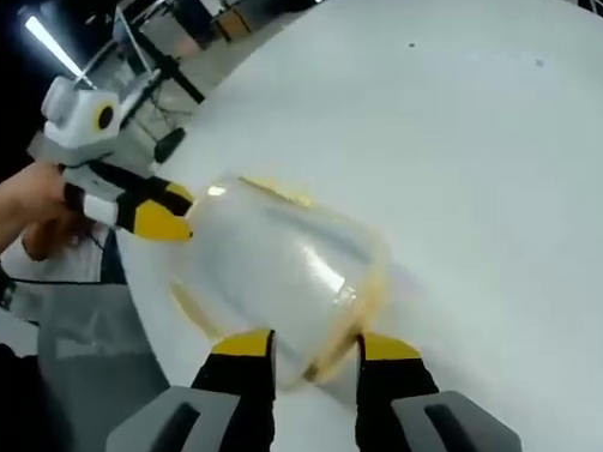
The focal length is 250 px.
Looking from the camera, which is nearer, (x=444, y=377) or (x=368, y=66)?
(x=444, y=377)

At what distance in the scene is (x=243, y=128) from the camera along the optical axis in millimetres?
395

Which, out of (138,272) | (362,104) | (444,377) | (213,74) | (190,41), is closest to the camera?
(444,377)

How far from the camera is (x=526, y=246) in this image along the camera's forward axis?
13.8cm

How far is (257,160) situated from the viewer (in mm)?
333

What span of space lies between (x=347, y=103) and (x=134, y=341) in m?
0.459

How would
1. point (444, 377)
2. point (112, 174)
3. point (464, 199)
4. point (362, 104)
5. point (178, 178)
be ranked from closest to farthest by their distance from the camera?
1. point (444, 377)
2. point (464, 199)
3. point (112, 174)
4. point (362, 104)
5. point (178, 178)

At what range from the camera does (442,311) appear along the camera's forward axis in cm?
15.6

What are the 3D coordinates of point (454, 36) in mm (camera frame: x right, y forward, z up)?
(250, 273, 309)

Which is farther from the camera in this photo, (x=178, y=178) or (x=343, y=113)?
(x=178, y=178)

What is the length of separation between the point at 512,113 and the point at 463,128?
0.070m

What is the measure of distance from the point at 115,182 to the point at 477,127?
37.2 centimetres

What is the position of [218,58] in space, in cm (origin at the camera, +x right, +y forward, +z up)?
(-142.8, 343.9, 278.9)

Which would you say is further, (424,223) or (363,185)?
(363,185)

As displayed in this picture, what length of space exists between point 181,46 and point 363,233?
5.499 m

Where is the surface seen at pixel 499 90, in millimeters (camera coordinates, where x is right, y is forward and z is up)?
(232, 200, 157)

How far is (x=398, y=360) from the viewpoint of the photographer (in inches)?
3.03

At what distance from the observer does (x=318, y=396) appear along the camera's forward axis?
16.8 centimetres

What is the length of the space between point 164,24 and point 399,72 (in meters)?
5.365

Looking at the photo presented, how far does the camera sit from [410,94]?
0.853 feet

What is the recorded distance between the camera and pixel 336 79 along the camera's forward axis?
1.125 ft

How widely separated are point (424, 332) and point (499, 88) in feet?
0.933

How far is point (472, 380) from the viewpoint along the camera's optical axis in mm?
121
